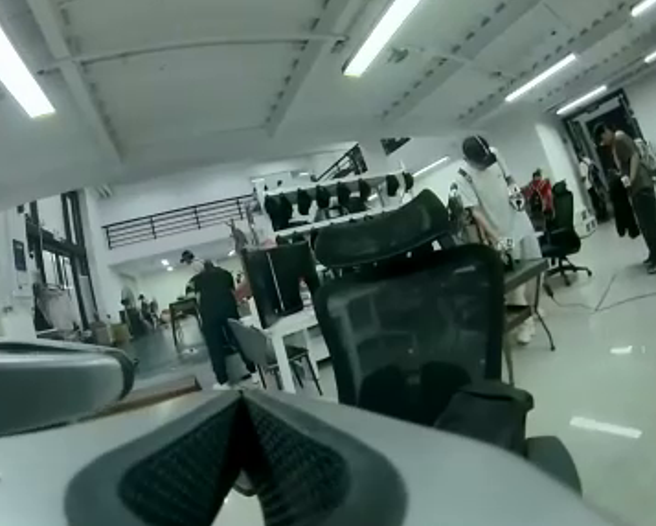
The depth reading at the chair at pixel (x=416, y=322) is 0.7 m.
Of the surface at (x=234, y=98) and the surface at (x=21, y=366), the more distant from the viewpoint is the surface at (x=234, y=98).
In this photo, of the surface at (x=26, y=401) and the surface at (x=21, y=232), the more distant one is the surface at (x=21, y=232).
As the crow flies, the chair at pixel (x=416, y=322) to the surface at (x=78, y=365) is 0.8 m.
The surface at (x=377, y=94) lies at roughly 3.3 m from the camera.
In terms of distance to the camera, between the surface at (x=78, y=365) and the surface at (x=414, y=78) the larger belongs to the surface at (x=414, y=78).
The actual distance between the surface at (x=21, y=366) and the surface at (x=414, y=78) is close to 4.1 m.
